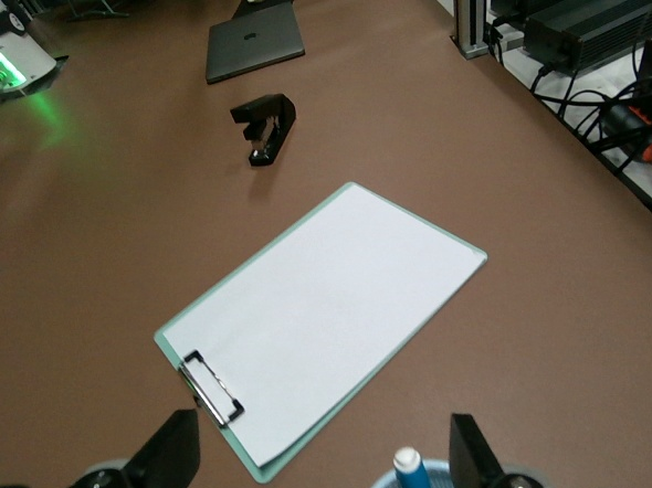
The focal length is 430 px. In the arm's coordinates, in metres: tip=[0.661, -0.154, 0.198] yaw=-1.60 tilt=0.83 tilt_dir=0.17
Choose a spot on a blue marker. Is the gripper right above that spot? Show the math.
Blue marker: at (411, 474)
Going straight down, the gripper lands at: (376, 485)
Offset right in the picture ≈ 0.023 m
Offset up in the picture ≈ 0.001 m
Picture right, in the arm's axes = (cos(yaw), sin(yaw)) = (cos(-1.60), sin(-1.60)) = (-0.029, -1.000)
Picture up, in the arm's axes = (-sin(yaw), cos(yaw)) = (1.000, -0.029)
Move = offset right × picture right + offset up × picture up = 0.023 × (-0.029, -1.000) + 0.001 × (1.000, -0.029) = (0.000, -0.023) m
New position = tip + move = (0.661, -0.154) + (0.000, -0.023) = (0.661, -0.177) m
Distance to move = √(0.000² + (-0.023)²) = 0.023 m
Lined up (within 0.02 m)? 0.023 ≥ 0.02, so no
